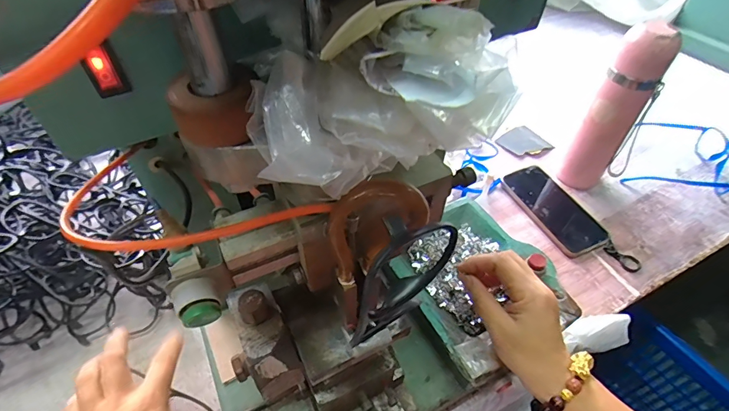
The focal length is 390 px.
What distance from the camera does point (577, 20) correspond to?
1.052 m

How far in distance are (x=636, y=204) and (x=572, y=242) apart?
5.80 inches

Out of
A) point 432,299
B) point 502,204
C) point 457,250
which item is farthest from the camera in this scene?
point 502,204

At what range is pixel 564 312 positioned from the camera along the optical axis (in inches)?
16.12

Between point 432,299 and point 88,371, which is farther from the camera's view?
point 432,299

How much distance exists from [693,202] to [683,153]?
104mm

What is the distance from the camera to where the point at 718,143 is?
0.667m

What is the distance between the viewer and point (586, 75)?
1.986 feet

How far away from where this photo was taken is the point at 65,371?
42.4 cm

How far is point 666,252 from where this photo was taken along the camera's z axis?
0.547 m

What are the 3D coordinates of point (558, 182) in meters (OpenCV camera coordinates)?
(0.313, -0.037, 0.635)

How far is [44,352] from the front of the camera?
449 mm

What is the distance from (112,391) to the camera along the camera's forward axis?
0.320 metres

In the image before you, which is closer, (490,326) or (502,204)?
(490,326)

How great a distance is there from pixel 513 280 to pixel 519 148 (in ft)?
1.299

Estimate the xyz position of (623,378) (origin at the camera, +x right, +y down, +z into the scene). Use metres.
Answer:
(0.646, 0.431, 0.984)

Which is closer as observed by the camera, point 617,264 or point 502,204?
point 617,264

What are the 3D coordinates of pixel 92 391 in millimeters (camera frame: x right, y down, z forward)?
(-220, 150, 319)

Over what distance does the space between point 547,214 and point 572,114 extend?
16.7 centimetres

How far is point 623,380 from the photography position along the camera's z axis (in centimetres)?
98.4

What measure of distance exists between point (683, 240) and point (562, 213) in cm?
16.9

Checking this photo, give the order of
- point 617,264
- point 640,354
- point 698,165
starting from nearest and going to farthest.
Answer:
1. point 617,264
2. point 698,165
3. point 640,354

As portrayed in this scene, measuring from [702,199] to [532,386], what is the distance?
499mm
